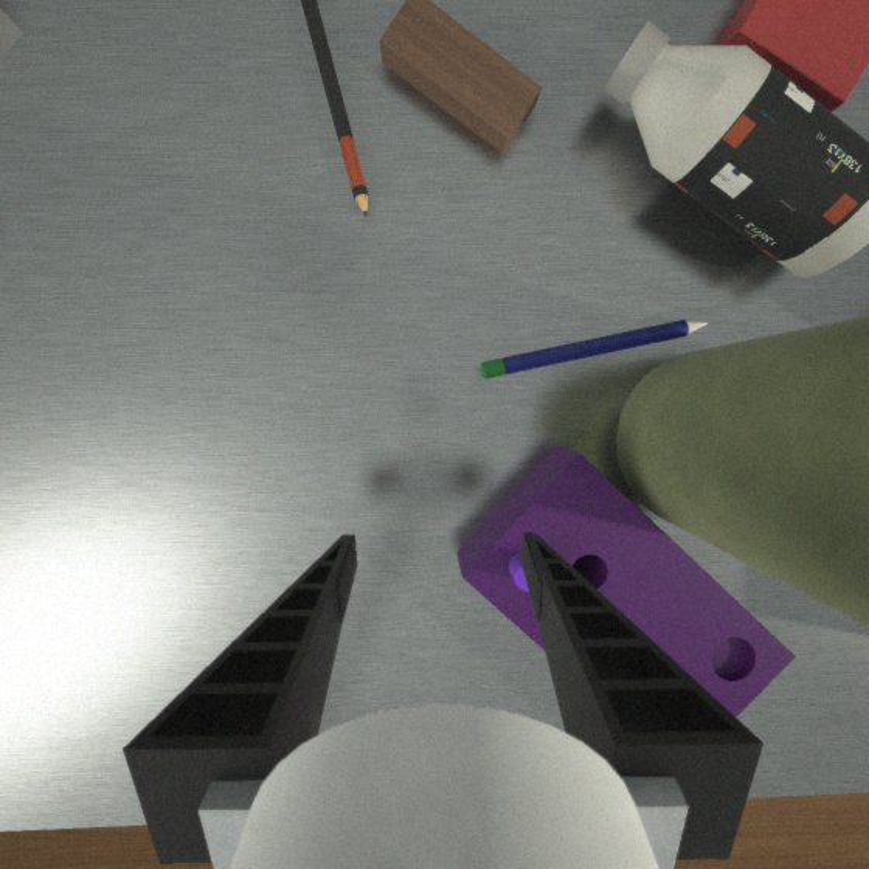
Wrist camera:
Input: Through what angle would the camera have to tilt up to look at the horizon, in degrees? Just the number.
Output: 86
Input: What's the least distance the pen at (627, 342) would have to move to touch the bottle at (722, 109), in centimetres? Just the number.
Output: 4.4
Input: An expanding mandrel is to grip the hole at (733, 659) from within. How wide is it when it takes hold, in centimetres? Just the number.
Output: 2.4
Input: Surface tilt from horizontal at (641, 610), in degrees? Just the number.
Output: 0
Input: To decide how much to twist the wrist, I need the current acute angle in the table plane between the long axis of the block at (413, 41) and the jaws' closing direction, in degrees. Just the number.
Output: 36
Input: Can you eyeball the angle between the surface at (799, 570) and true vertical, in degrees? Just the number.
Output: 1
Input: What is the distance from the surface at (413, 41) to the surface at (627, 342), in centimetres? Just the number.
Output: 19.0
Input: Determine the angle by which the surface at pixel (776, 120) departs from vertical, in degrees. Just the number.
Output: 81
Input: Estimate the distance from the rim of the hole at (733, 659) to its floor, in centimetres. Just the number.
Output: 0.6
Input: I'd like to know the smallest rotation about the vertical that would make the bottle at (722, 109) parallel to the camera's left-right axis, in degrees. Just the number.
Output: 35
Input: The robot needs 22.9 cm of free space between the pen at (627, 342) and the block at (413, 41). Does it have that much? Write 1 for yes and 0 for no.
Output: 0
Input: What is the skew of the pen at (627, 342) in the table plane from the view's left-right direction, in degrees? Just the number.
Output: 12
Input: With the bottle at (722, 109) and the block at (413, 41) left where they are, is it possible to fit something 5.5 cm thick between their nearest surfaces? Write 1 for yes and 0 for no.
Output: 0
